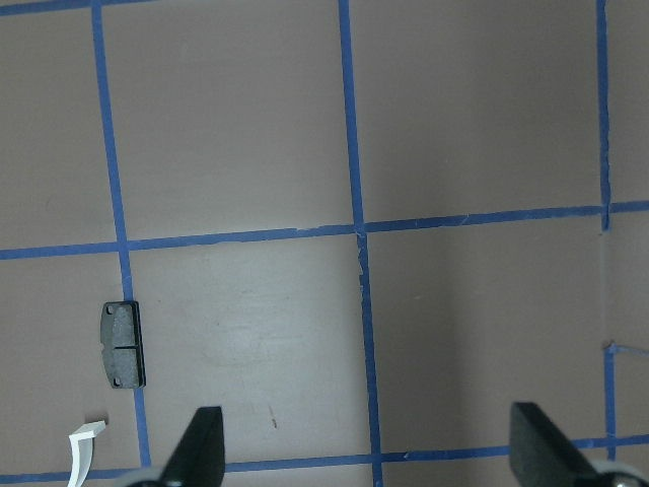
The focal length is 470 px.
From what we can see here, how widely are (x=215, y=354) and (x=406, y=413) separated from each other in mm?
205

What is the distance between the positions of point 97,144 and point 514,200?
1.364 feet

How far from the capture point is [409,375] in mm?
480

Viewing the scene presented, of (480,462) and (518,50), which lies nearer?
(518,50)

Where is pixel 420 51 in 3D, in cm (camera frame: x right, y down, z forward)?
(9.0, -18.7, 45.3)

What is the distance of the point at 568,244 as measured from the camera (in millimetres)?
465

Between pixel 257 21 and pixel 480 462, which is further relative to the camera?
pixel 480 462

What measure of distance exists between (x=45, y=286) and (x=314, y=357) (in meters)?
0.28

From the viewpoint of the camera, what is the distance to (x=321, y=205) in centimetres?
46.7

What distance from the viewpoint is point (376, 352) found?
47.8 centimetres

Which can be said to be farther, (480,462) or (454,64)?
(480,462)

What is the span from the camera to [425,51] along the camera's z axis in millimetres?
453

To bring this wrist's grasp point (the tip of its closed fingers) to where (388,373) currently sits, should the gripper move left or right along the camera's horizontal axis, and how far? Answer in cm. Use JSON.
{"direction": "right", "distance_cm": 5.0}

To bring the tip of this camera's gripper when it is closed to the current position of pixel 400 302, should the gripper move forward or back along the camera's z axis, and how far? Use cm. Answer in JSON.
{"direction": "forward", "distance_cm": 31.3}

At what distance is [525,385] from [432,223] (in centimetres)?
19.1

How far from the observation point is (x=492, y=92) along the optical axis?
0.46 meters

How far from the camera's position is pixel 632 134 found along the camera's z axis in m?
0.46

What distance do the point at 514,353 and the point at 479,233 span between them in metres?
0.13

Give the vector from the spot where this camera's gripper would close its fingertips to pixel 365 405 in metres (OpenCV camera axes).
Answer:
(0.027, 0.107, 0.323)

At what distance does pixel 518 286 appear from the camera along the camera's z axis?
47.0 centimetres

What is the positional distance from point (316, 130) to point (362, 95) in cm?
5.5

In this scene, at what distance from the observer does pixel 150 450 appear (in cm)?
49.2

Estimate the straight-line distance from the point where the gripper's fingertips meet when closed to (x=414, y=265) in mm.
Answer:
321

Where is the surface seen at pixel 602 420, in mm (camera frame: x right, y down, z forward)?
(282, 179, 479)

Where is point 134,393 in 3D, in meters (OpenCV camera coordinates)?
(-0.200, 0.153, 0.486)
